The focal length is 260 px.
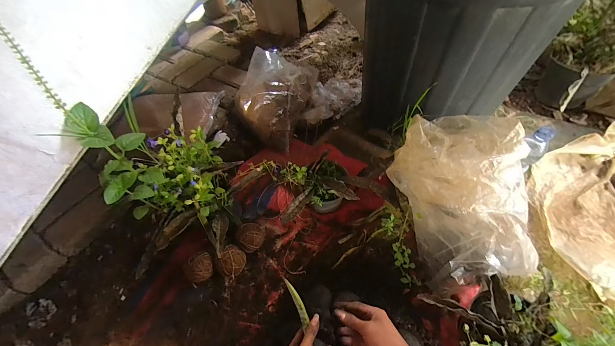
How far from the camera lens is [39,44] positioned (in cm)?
41.4

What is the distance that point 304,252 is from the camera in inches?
26.60

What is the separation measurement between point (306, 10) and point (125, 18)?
92.6cm

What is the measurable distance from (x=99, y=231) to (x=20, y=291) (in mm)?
199

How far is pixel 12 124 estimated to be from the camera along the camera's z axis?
0.397 metres

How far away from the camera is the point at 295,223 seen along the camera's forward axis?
720 millimetres

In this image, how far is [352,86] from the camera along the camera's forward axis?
985 mm

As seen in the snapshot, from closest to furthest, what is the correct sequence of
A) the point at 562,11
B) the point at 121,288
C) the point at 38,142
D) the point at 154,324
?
the point at 38,142 < the point at 562,11 < the point at 154,324 < the point at 121,288

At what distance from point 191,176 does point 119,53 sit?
0.852 ft

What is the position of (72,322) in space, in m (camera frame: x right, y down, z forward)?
(-0.576, 0.365, 0.639)

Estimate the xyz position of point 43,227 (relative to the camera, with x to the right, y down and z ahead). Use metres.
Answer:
(-0.714, 0.148, 0.704)

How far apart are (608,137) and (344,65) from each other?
889 mm

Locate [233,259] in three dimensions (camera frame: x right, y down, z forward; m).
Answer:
(-0.174, 0.202, 0.613)

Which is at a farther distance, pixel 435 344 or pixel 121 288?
pixel 121 288

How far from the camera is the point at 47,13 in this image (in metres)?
0.420

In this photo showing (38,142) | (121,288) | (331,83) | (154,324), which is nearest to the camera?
(38,142)

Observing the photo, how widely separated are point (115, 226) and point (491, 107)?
3.540ft

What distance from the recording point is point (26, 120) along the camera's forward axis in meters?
0.411

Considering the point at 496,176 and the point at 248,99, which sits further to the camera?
the point at 248,99

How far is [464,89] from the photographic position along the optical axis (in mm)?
583

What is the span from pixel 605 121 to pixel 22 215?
5.035 feet

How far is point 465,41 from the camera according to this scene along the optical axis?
49.7cm
